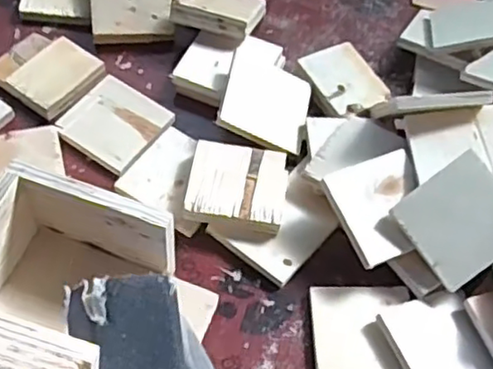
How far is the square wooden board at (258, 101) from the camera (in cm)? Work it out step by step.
Opposite edges: (278, 66), (255, 143)
Actual size ≈ 8.1 cm
Size in the image = √((278 − 255)² + (143 − 66)²) = 80 px
Focal length ≈ 640 px
Distance = focal length × actual size / size in the image = 640 × 8.1 / 80 = 64.8 cm
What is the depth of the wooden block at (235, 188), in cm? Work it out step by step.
Opposite edges: (187, 180), (285, 196)
Actual size ≈ 9.3 cm
Size in the image = √((285 − 187)² + (196 − 180)²) = 99 px
Distance = focal length × actual size / size in the image = 640 × 9.3 / 99 = 60.1 cm
